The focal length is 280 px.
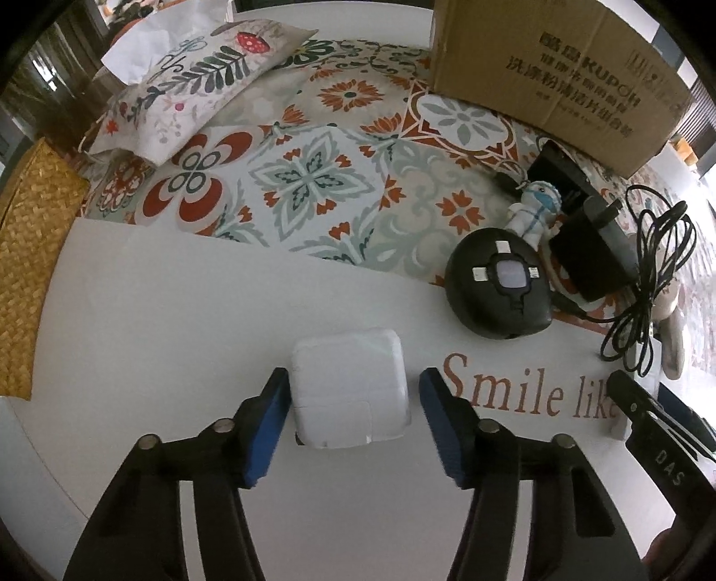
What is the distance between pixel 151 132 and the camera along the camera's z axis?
12.0cm

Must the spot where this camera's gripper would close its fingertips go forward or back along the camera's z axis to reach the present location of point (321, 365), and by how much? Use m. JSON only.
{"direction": "back", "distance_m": 0.031}

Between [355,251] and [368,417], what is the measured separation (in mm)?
82

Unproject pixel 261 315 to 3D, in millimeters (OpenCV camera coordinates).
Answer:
(-47, 6, 133)

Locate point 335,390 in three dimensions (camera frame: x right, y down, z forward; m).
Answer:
(-0.007, 0.031, 0.097)

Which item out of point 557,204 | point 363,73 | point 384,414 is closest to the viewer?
point 384,414

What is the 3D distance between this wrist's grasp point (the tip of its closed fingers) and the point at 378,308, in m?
0.035

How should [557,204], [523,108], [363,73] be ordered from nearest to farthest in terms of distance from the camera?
[557,204]
[523,108]
[363,73]

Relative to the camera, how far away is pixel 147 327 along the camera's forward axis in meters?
0.132

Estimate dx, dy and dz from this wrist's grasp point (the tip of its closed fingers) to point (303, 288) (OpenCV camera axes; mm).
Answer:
(-25, -43, 5)

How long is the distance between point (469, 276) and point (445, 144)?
11.1 centimetres

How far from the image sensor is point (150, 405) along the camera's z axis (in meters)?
0.121

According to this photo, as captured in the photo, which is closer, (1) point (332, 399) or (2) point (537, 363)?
(1) point (332, 399)

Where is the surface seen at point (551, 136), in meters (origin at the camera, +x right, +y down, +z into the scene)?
(0.179, -0.152, 0.167)

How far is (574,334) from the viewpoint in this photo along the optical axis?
0.414 ft

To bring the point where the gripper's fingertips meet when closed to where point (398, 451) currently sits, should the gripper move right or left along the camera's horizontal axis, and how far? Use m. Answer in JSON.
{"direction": "right", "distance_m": 0.021}

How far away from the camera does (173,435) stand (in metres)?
0.117

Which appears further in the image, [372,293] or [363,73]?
[363,73]

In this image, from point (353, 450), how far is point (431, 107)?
23.9cm

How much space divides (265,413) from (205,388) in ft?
0.210

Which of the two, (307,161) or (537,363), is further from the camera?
(307,161)

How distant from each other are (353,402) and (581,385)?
13.9 cm

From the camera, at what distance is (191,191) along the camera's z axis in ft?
0.506

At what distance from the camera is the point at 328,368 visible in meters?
0.099

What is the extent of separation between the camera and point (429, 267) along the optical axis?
0.450ft

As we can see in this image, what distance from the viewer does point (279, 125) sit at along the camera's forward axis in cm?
16.7

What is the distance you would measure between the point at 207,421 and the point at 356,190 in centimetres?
15.2
